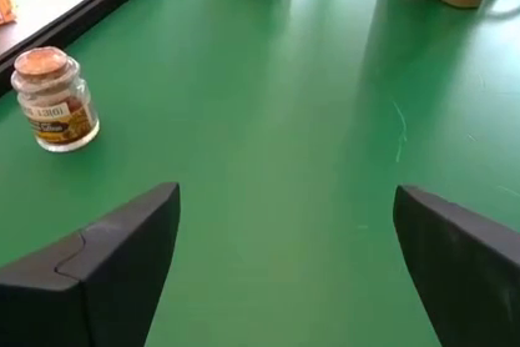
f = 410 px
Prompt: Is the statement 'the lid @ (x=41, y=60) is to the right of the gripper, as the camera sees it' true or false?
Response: false

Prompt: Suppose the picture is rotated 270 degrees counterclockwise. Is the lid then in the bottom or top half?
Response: top

